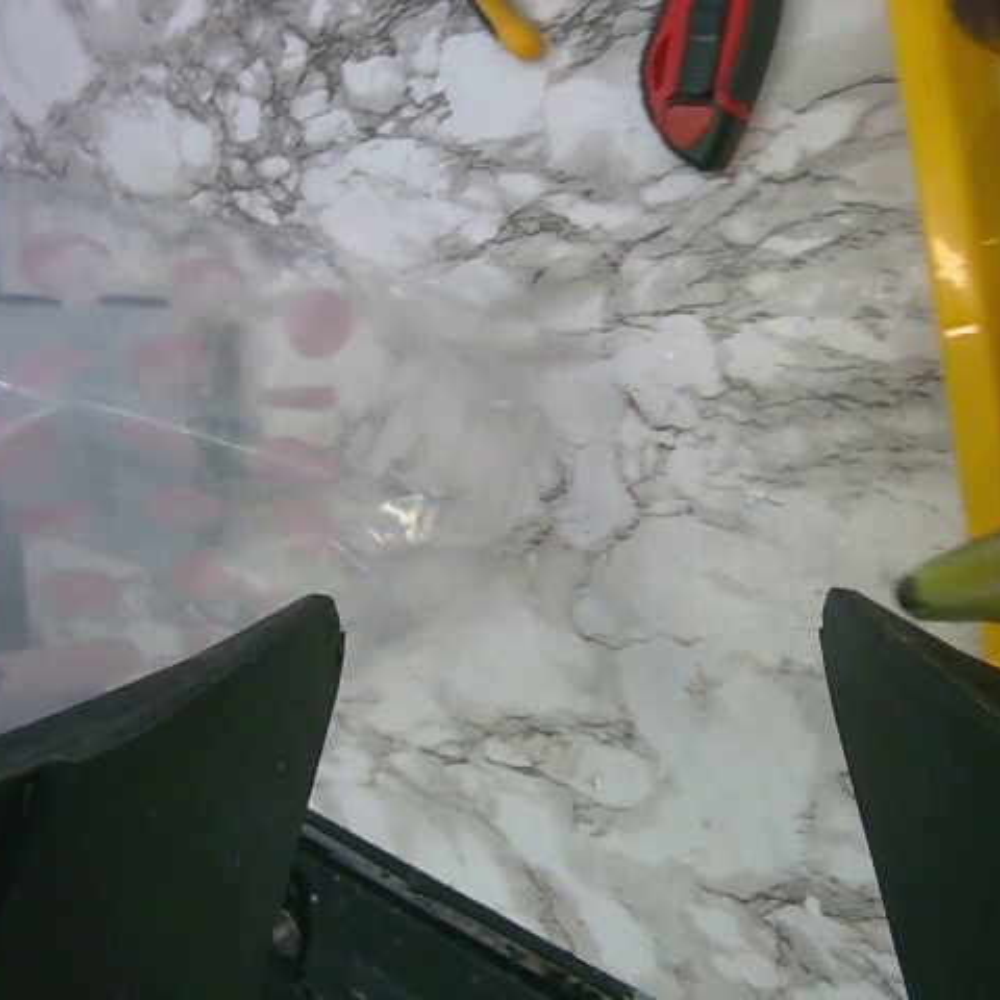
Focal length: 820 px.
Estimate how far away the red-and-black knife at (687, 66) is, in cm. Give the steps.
Real size ~ 3.9 cm
Edge pixels: (644, 52), (758, 91)
Size in the image = sqrt((758 - 644)**2 + (91 - 52)**2) = 120 px
Distance from the camera = focal length * real size / size in the image = 820 * 3.9 / 120 = 26.6 cm
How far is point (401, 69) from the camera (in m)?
0.339
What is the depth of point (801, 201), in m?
0.256
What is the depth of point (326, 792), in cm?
43.8
